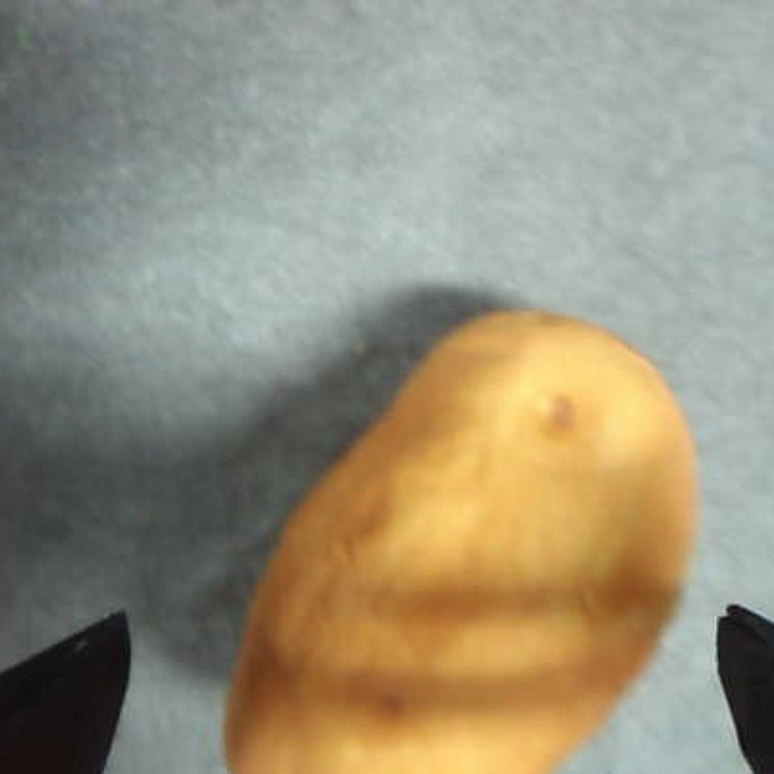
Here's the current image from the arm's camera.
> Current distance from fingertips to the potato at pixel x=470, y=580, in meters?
0.016
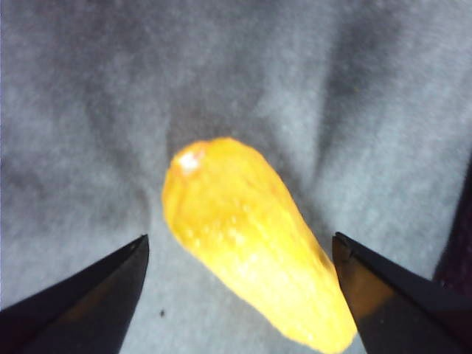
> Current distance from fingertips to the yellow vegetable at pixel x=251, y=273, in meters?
0.016
